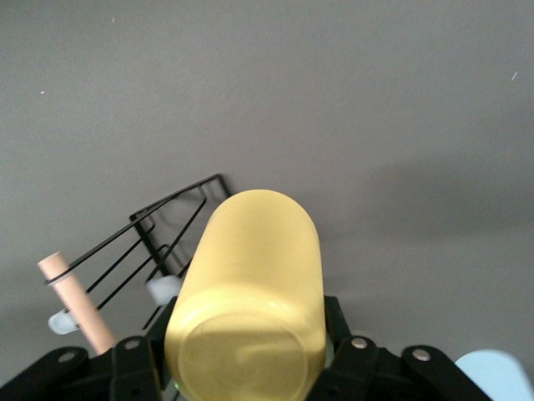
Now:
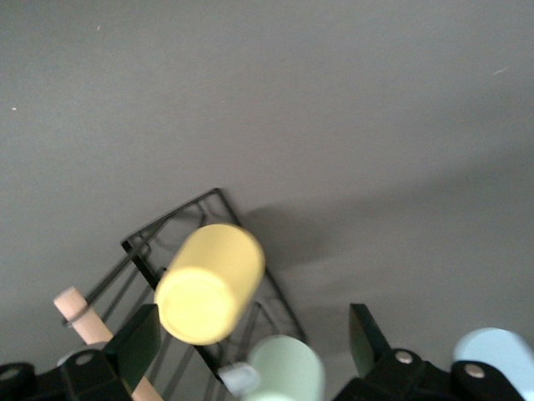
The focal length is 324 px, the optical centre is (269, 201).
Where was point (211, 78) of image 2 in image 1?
[212, 71]
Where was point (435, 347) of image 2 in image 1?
hidden
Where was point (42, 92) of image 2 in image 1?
[64, 78]
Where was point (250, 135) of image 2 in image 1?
[248, 128]
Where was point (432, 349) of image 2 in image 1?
hidden
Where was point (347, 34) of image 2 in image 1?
[347, 30]
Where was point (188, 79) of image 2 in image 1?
[191, 71]
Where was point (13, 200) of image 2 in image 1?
[40, 174]
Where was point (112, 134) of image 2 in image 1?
[122, 120]
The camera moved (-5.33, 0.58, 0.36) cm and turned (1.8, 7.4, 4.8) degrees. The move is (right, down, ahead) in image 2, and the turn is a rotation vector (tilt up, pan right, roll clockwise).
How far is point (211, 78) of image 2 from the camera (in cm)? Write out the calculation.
In image 1: (212, 71)
Lens distortion: small
Corrected for the turn = (212, 71) rotated by (-1.8, -7.4, -4.8) degrees = (158, 86)
Parallax in x = 158 − 211 = -53 px
Pixels from centre = 158 − 269 = -111 px
Depth = (focal length × move right − pixels from centre × move ahead) ÷ parallax = (324 × (-5.33) − (-111) × 0.36) ÷ (-53) = (-1726.92 − (-39.96)) ÷ (-53) = -1686.96 ÷ (-53) = 31.8 cm
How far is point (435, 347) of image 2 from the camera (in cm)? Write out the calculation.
In image 1: hidden, so can't triangulate
Depth ≈ 40.7 cm
